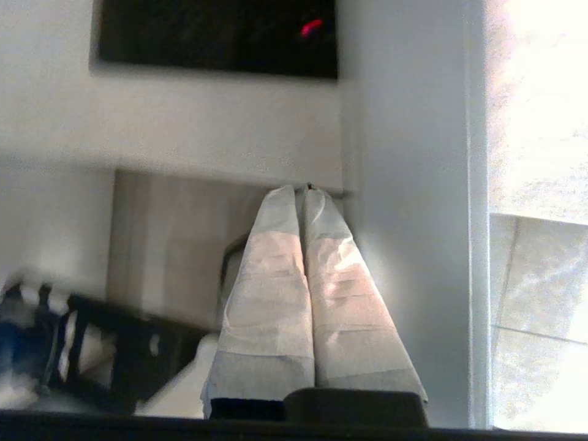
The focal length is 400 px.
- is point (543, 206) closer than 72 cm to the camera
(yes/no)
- Yes.
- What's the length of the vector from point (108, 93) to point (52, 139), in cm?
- Around 9.3 cm, point to point.
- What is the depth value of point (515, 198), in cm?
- Somewhere near 35.3 cm.
